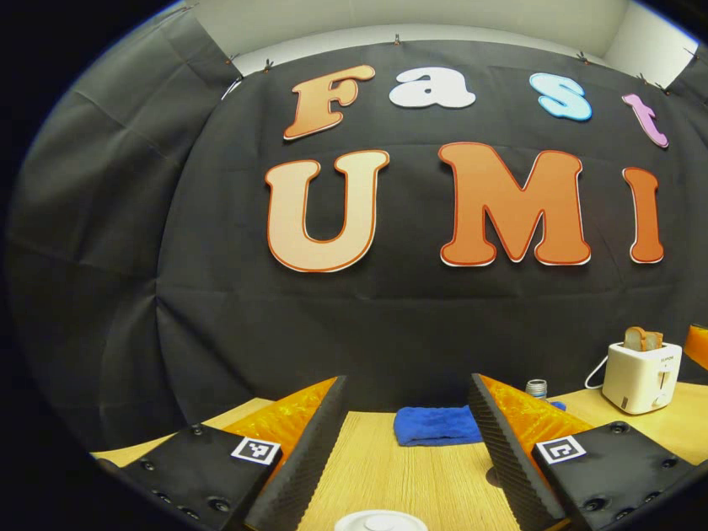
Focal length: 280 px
**Calculate the distance from the surface at 413,179 to the folded blue towel at 432,426.**
~60.8 cm.

**What distance is the folded blue towel at 432,426 from the camera at?**
~43.2 cm.

**What's the depth of the surface at 598,229 in this frame?**
~43.2 cm.

**Compute the norm of the vector from the surface at 488,351 to the surface at 365,424.**
~33.8 cm.

**How far away does the surface at 413,179 sit from the point where this was shot?**
~57.2 cm.

**What is the depth value of the surface at 505,332?**
~49.1 cm.

